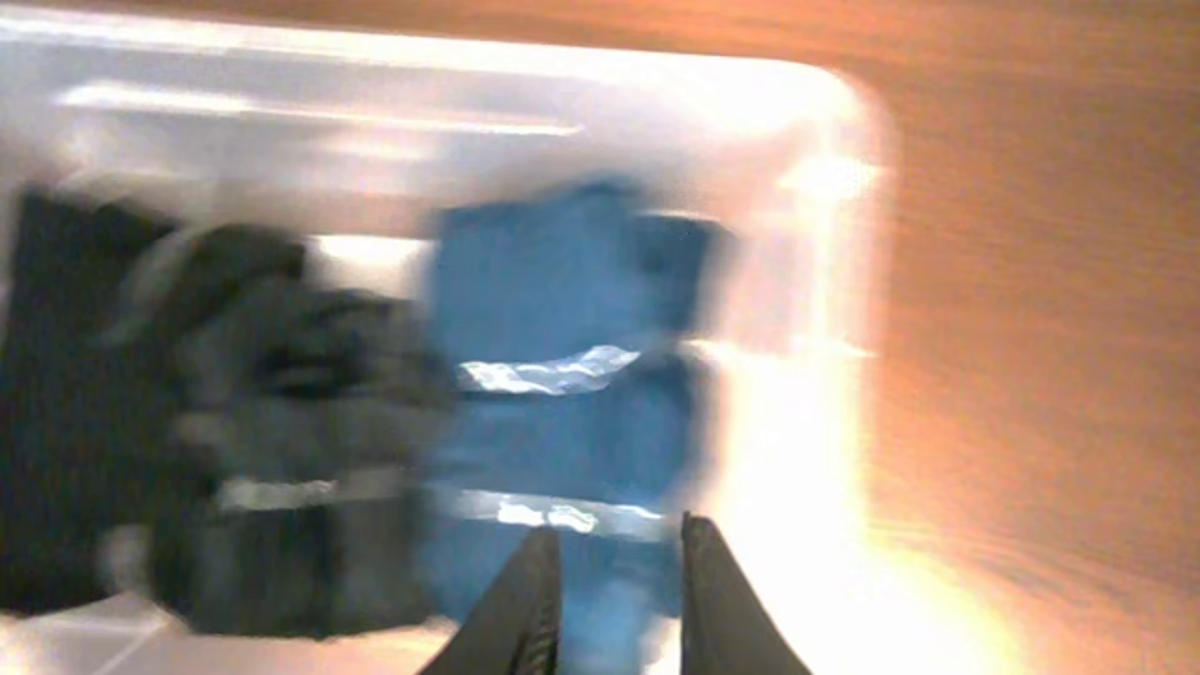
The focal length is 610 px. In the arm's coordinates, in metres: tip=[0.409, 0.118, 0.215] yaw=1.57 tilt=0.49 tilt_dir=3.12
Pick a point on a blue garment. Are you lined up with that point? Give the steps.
Blue garment: pixel (561, 392)
Spot straight below the gripper: (593, 443)
Gap right in the image ≈ -0.013 m
Gap up in the image ≈ 0.020 m
Image right, in the arm's axes = (cos(yaw), sin(yaw)) = (cos(1.57), sin(1.57)) = (0.001, 1.000)
Image up, in the arm's axes = (-sin(yaw), cos(yaw)) = (-1.000, 0.001)
Move = gap right × image right + gap up × image up = -0.013 × (0.001, 1.000) + 0.020 × (-1.000, 0.001) = (-0.020, -0.013) m
New position = tip + move = (0.409, 0.118) + (-0.020, -0.013) = (0.389, 0.105) m
Length of the move = √((-0.020)² + (-0.013)²) = 0.024 m
Lined up (within 0.02 m)? 0.024 ≥ 0.02, so no
